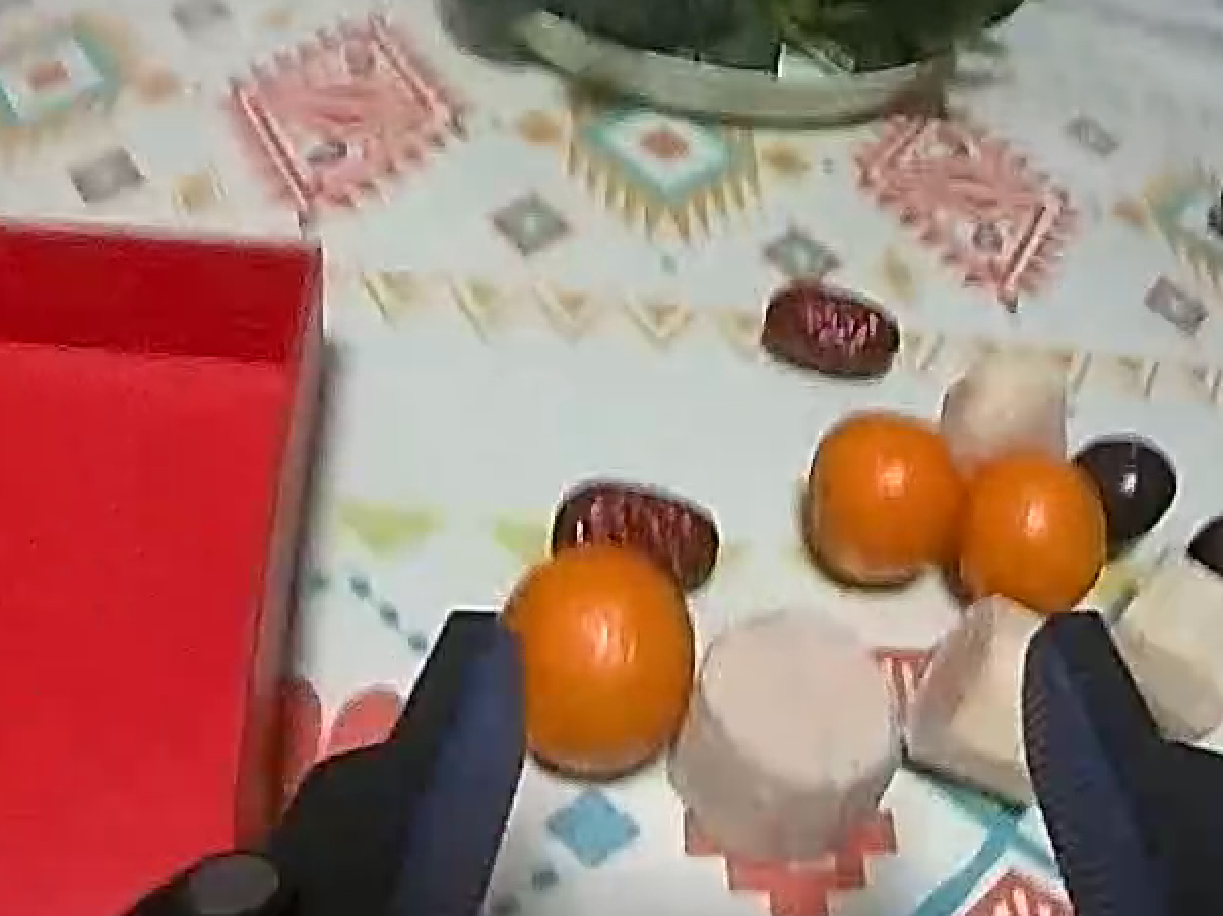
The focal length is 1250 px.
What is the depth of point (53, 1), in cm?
34.3
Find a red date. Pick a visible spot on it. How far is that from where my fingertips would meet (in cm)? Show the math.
Where the fingertips would meet: at (773, 641), depth: about 13.1 cm
Red date: at (610, 512), depth: about 22.6 cm
Forward = object depth - fingertip depth = 22.6 - 13.1 = 9.5 cm
Right of the fingertips: about -3.0 cm
Down from the fingertips: about 0.1 cm
Straight-line distance = sqrt(forward^2 + right^2 + down^2) = sqrt(9.5^2 + (-3.0)^2 + 0.1^2) = 10.0 cm
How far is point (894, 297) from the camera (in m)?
0.32
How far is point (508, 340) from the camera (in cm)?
28.0
